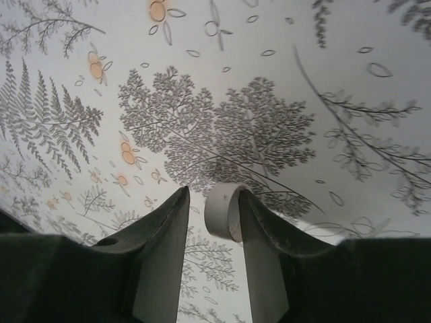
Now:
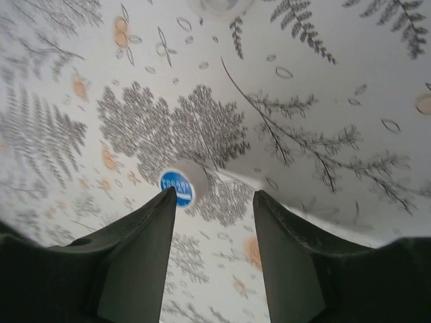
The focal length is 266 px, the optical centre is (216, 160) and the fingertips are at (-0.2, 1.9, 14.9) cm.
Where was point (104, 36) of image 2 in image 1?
[133, 4]
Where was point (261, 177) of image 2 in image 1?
[323, 191]
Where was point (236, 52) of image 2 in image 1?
[316, 39]
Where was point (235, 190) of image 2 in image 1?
[286, 201]
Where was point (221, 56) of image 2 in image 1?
[294, 43]
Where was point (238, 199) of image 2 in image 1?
[288, 210]
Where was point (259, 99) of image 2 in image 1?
[338, 100]
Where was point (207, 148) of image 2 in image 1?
[257, 151]
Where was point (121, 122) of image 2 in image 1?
[148, 112]
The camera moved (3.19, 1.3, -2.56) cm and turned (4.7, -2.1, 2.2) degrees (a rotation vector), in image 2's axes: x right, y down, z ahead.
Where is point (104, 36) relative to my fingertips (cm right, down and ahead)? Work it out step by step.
Same point in image 1: (133, 4)
Lens distortion: small
Without the rotation = (133, 4) rotated by (-4.7, 2.1, -2.2) degrees = (142, 36)
Shift in x = 142 − 104 = 38 px
Pixels from centre = 142 − 216 = -74 px
Depth = (focal length × move right − pixels from centre × move ahead) / shift = (266 × 3.19 − (-74) × (-2.56)) / 38 = (848.54 − 189.44) / 38 = 659.1 / 38 = 17.3 cm
Right of the camera ≈ -7.5 cm
Down from the camera ≈ -8.3 cm
From the fingertips = (right, down, depth) − fingertips = (-7.5, -8.3, 17.3) − (-0.2, 1.9, 14.9) = (-7.3, -10.2, 2.4) cm
If I closed now, would that point be between the fingertips? no
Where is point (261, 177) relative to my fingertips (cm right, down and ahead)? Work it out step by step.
Same point in image 1: (323, 191)
Lens distortion: small
Without the rotation = (323, 191) rotated by (-4.7, 2.1, -2.2) degrees = (338, 210)
Shift in x = 338 − 261 = 77 px
Pixels from centre = 338 − 216 = 122 px
Depth = (focal length × move right − pixels from centre × move ahead) / shift = (266 × 3.19 − 122 × (-2.56)) / 77 = (848.54 − (-312.32)) / 77 = 1160.86 / 77 = 15.1 cm
Right of the camera = (x − centre x) × depth / focal length = (261 − 216) × 15.1 / 266 = 2.6 cm
Down from the camera = (y − centre y) × depth / focal length = (177 − 160) × 15.1 / 266 = 1.0 cm
From the fingertips = (right, down, depth) − fingertips = (2.6, 1.0, 15.1) − (-0.2, 1.9, 14.9) = (2.8, -0.9, 0.2) cm
If I closed now, would that point be between the fingertips? maybe
